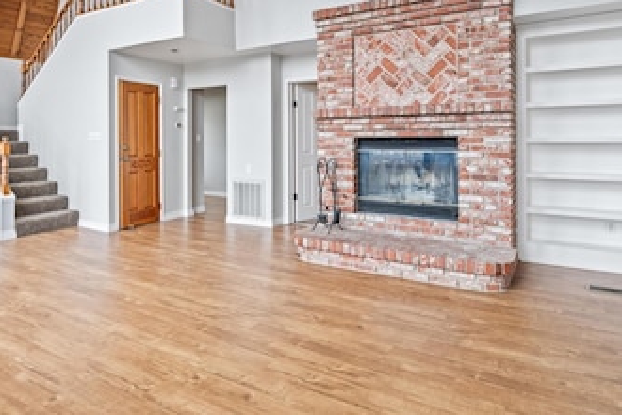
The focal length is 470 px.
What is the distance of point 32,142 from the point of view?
717 cm

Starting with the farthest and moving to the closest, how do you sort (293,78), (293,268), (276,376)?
1. (293,78)
2. (293,268)
3. (276,376)

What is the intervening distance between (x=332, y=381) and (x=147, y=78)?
564cm

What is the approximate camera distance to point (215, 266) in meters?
4.75

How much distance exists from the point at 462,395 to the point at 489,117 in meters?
3.00

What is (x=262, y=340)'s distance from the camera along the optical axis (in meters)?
3.16

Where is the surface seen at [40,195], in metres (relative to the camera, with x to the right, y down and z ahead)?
(-4.12, -0.18, 6.62)

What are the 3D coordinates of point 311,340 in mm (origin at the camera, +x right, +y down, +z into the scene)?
(-29, 829, 3208)

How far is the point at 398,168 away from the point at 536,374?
2820mm

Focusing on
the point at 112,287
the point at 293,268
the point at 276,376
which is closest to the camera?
the point at 276,376

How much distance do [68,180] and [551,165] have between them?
20.8ft

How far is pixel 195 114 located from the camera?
311 inches

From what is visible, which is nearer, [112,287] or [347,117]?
[112,287]

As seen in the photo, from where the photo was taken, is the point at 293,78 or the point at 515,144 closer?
the point at 515,144

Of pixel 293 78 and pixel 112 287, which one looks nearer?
pixel 112 287

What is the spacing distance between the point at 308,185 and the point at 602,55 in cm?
393

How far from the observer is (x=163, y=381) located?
2.57 meters

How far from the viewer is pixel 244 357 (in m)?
2.91

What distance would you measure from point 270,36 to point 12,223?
422cm

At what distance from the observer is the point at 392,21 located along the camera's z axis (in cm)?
506

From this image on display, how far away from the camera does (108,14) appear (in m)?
5.96

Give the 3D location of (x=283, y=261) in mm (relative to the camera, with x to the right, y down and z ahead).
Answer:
(-331, 533, 5073)

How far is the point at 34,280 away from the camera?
413 cm
